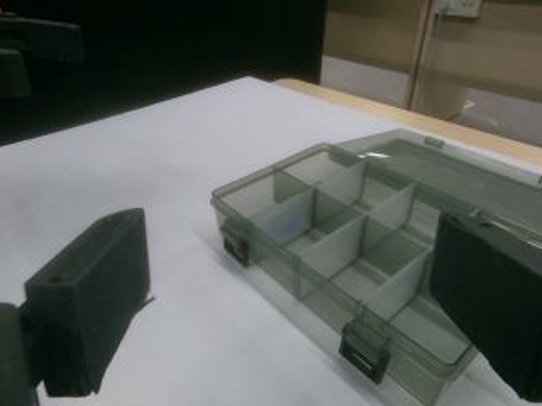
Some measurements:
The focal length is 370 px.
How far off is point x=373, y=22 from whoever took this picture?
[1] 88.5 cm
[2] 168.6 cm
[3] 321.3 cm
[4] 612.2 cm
2
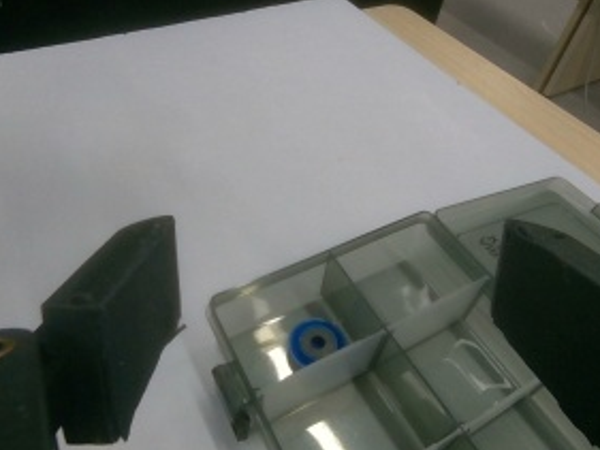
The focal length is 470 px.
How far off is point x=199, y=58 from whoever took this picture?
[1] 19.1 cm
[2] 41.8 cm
2
